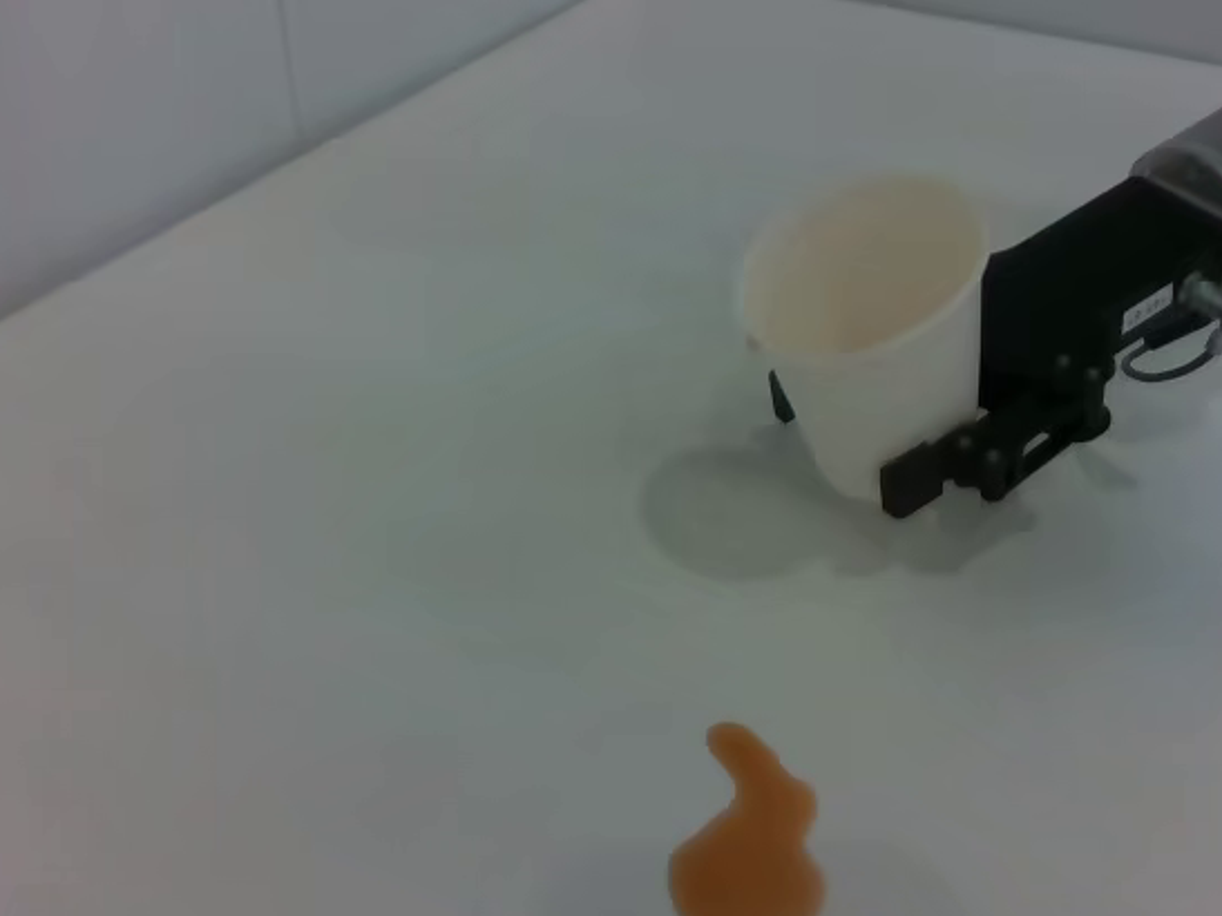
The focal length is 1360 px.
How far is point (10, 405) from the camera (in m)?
0.498
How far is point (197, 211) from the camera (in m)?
0.634
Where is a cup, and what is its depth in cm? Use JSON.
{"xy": [872, 331], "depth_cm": 42.2}
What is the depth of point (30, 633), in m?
0.405
